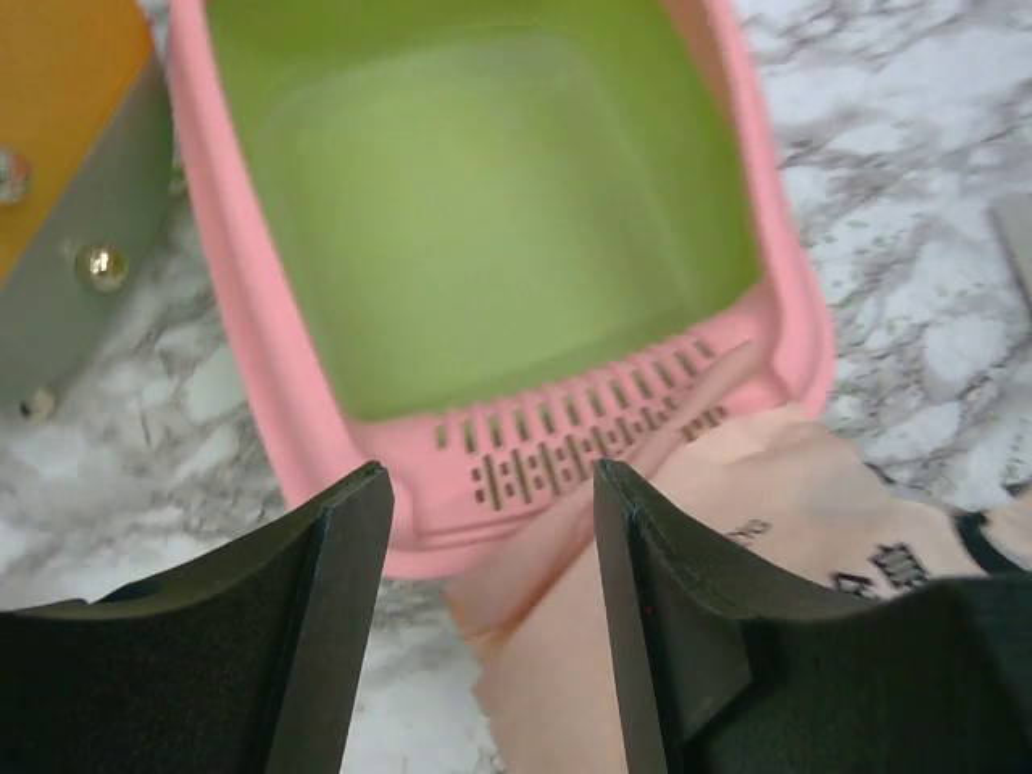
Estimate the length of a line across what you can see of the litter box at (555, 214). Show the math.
Actual span ≈ 26.7 cm
Edges: (223, 314), (773, 149)
Span in pixels = √((773 - 223)² + (314 - 149)²) = 574 px
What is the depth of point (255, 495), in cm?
35.3
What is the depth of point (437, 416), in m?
0.286
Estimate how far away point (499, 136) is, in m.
0.422
